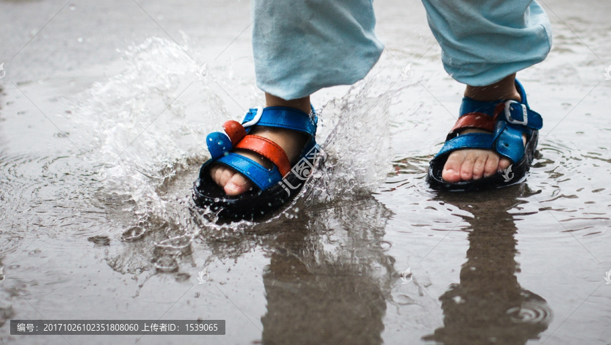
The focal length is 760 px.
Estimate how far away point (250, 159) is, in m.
0.70
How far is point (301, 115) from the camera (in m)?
0.73
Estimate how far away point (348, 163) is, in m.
0.75
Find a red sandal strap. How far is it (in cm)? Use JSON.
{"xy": [267, 151], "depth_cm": 70.6}
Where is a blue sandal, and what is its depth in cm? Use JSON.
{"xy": [259, 176], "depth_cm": 69.2}
